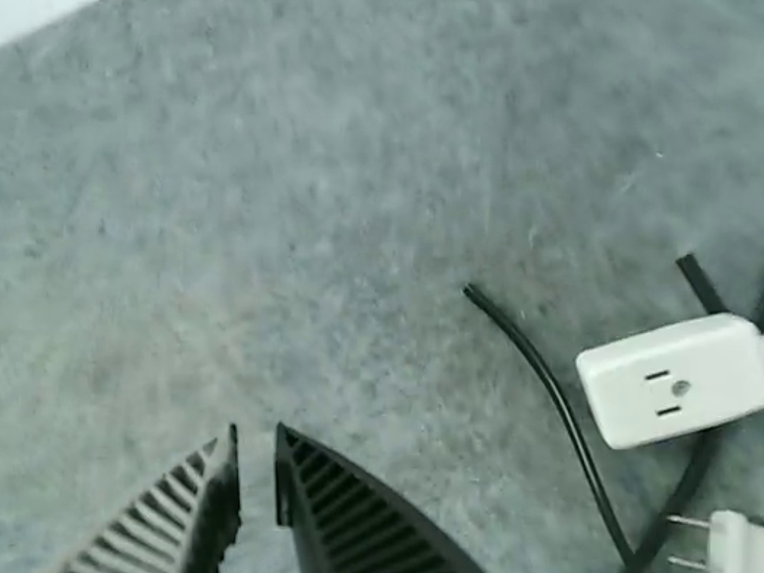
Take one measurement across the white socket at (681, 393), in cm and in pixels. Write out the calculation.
Physical span ≈ 3.2 cm
Edge pixels: (663, 328), (692, 430)
Apparent span = √((692 - 663)² + (430 - 328)²) = 106 px
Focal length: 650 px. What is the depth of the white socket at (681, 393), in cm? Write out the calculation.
Depth = focal length × physical span / apparent span = 650 × 3.2 / 106 = 19.6 cm
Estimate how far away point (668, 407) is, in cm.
20.0
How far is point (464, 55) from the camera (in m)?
0.268
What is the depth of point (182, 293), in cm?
28.3
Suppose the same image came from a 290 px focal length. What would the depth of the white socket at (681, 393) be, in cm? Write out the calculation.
Depth = focal length × physical span / apparent span = 290 × 3.2 / 106 = 8.8 cm
